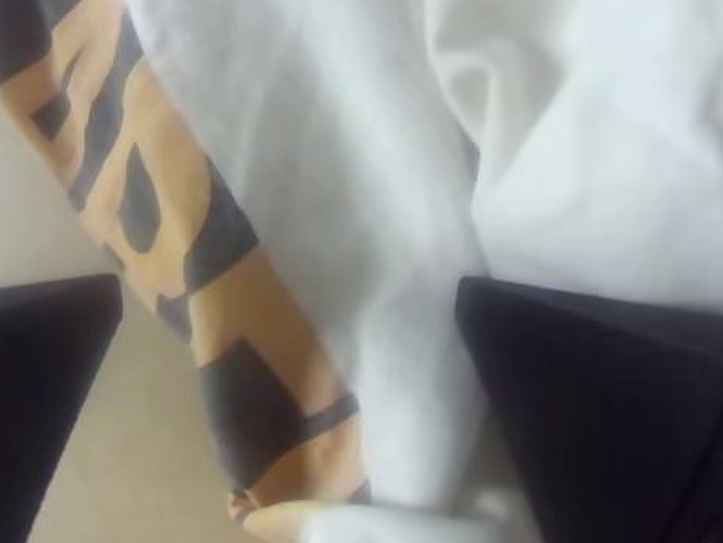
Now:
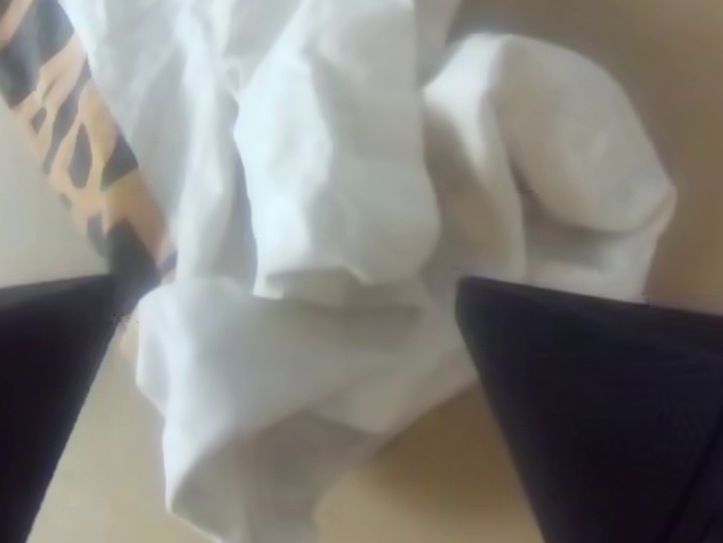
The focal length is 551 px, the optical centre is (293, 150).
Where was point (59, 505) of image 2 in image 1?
hidden
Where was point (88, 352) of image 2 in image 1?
on the gripper
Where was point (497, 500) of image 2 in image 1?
hidden
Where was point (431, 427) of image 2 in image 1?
hidden
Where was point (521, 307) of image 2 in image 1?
on the gripper
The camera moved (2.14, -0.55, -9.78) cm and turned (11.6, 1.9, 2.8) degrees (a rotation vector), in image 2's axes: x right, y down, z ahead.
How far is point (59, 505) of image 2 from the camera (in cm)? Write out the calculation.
Same point in image 1: hidden, so can't triangulate
Estimated depth ~ 26.0 cm
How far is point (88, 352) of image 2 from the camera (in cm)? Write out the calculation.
Same point in image 1: it moves with the camera, so can't triangulate
Estimated depth ~ 9.0 cm
